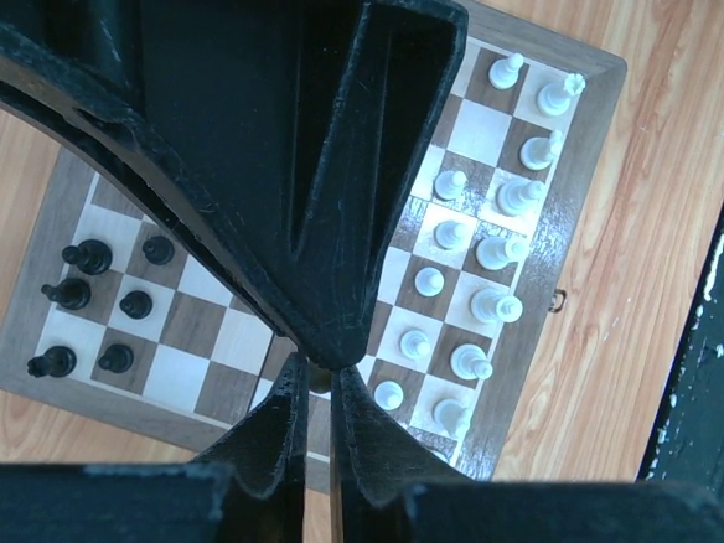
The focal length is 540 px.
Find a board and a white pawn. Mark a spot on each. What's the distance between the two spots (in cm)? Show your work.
Board: at (202, 340), depth ≈ 29.6 cm
White pawn: at (505, 68), depth ≈ 29.8 cm
Offset in the image plane ≈ 22.6 cm
Depth offset = 29.8 - 29.6 = 0.2 cm
Total distance = √(offset in the image plane² + depth offset²) = √(22.6² + 0.2²) = 22.6 cm
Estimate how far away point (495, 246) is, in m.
0.297
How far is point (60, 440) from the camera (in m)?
0.320
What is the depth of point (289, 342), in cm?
29.8
